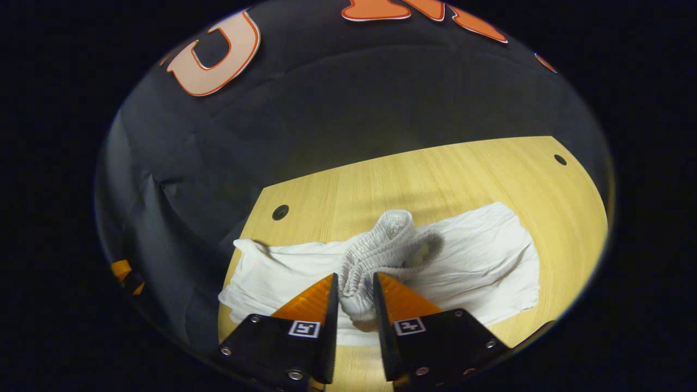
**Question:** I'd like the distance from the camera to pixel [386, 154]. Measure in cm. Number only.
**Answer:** 43.2

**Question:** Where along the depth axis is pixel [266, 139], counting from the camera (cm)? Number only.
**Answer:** 35.2

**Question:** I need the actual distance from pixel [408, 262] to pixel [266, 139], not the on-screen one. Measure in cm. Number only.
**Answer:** 39.6

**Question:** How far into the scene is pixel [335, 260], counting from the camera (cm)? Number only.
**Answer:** 27.6

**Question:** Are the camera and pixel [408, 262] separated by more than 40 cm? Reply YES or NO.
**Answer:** NO

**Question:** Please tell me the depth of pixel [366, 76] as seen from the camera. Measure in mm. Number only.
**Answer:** 233

